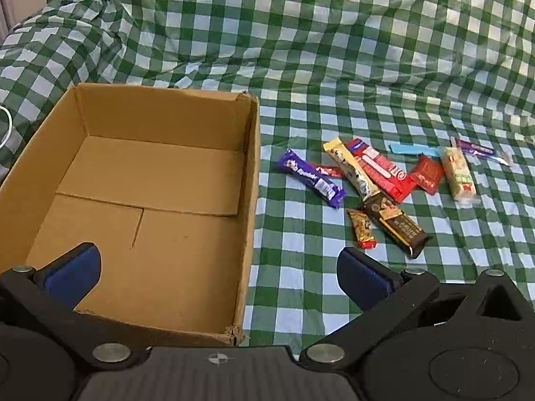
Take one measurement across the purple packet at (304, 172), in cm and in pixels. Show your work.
Actual span: about 11.6 cm
Opposite edges: (282, 156), (341, 201)
Span in pixels = sqrt((341 - 282)^2 + (201 - 156)^2) = 74 px
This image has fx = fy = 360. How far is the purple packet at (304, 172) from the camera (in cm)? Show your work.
Depth = focal length * actual span / span in pixels = 360 * 11.6 / 74 = 56.4 cm
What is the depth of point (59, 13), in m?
0.653
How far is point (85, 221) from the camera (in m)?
0.456
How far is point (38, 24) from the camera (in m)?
0.615
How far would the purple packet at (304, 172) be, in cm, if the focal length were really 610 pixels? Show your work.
Depth = focal length * actual span / span in pixels = 610 * 11.6 / 74 = 95.6 cm
